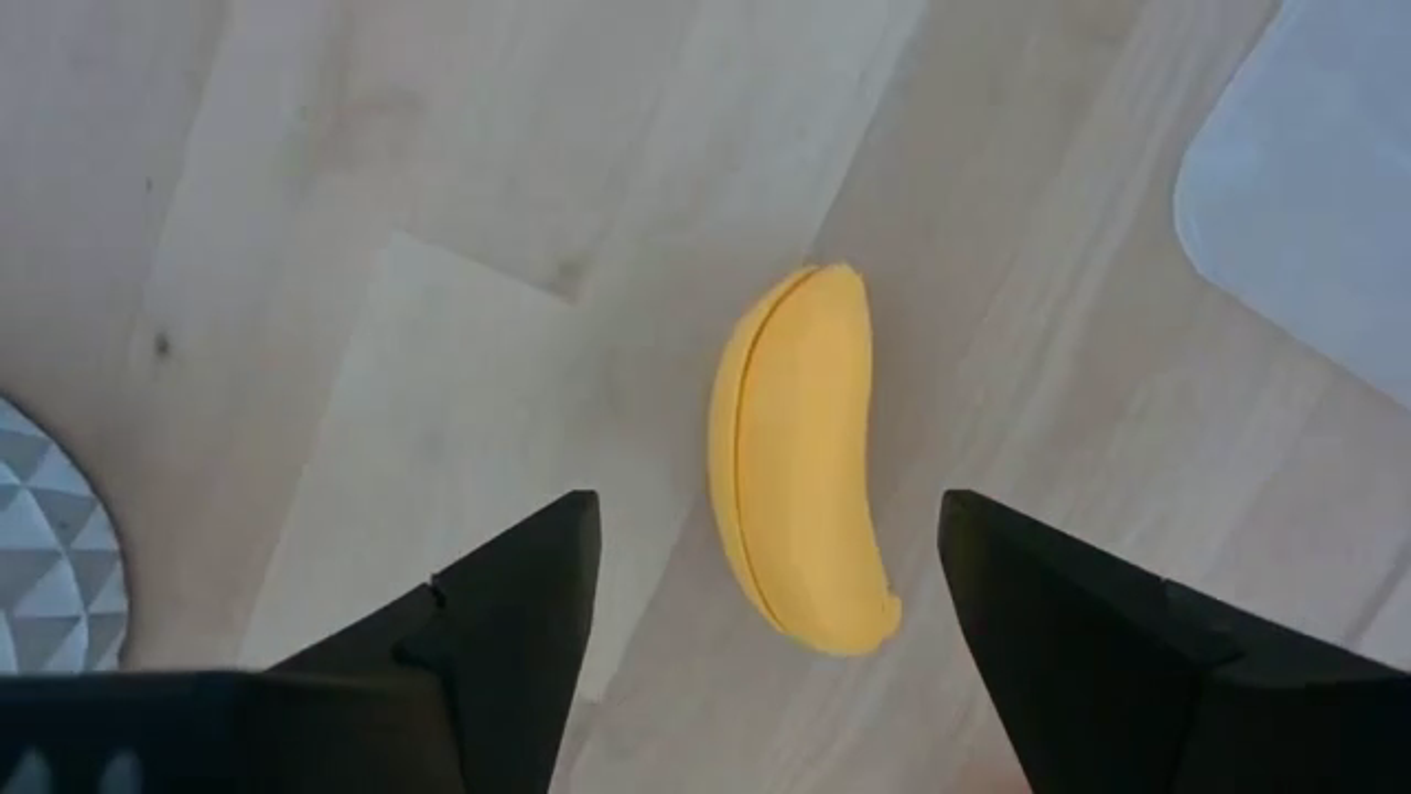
longest extent of the curved yellow banana located at (790,395): 82 millimetres
measured depth of the curved yellow banana located at (790,395): 146 millimetres
true width of the curved yellow banana located at (790,395): 34 millimetres
